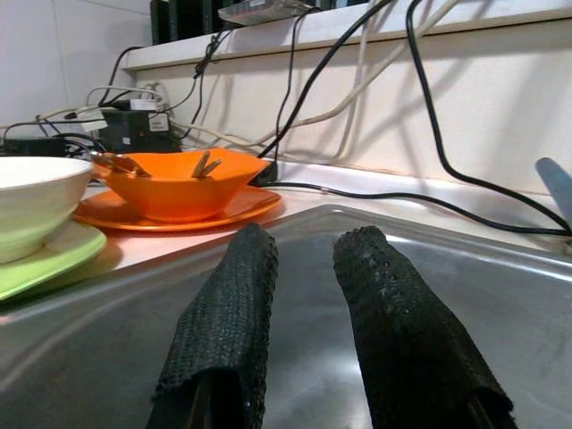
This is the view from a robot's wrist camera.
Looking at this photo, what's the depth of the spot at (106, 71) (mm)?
834 millimeters
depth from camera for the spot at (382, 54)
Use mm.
443 millimeters
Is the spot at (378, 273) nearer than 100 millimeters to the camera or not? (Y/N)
Y
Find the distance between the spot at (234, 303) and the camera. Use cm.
6.6 centimeters
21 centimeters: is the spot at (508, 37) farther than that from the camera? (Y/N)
Y
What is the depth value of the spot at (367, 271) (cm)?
8.0 centimeters
